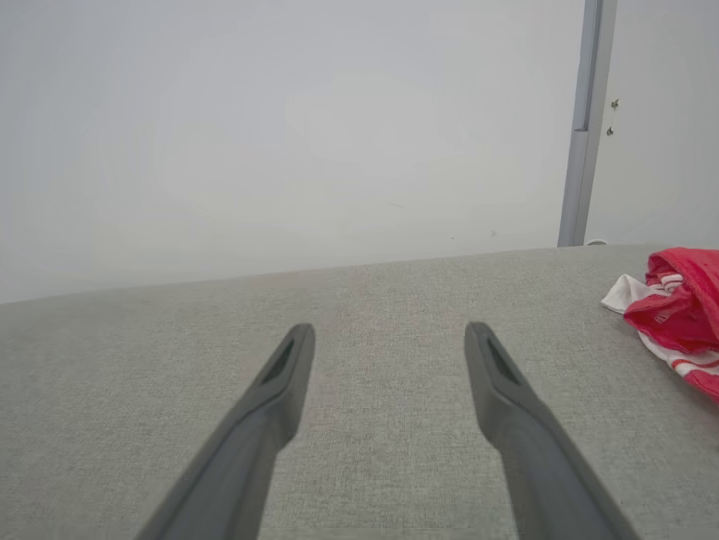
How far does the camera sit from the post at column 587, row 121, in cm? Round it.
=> About 55 cm.
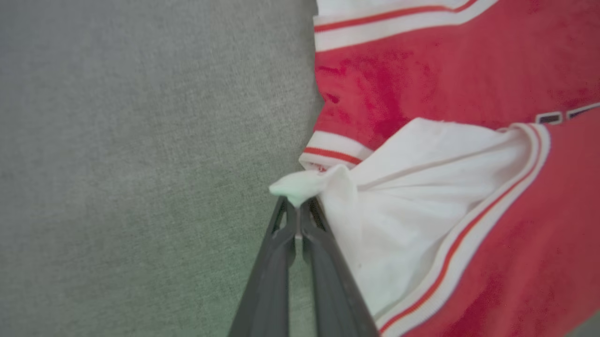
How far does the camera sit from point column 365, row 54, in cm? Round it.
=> About 15 cm.
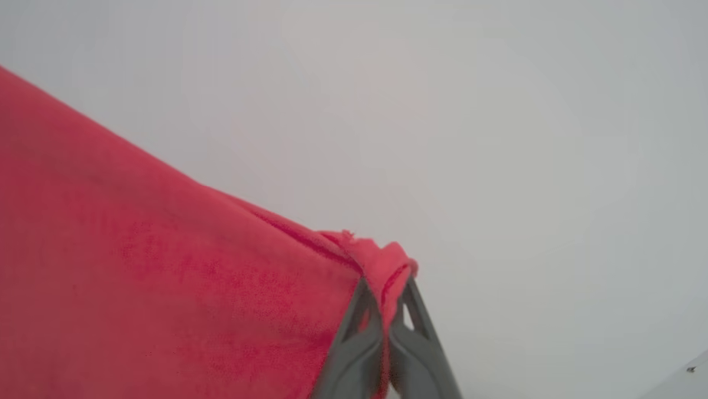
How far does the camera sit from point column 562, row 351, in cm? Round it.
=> About 44 cm.
